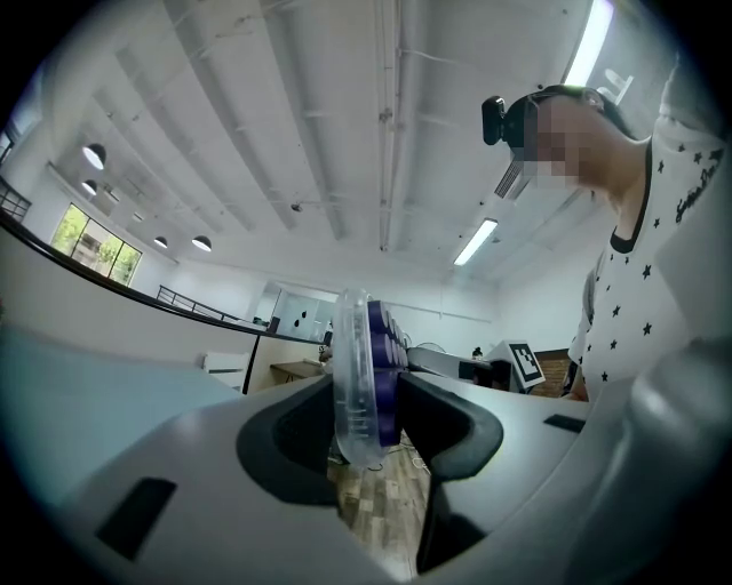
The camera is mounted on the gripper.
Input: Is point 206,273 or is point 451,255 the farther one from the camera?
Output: point 206,273
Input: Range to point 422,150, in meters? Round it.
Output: 1.8 metres
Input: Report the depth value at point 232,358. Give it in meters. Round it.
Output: 0.9 metres
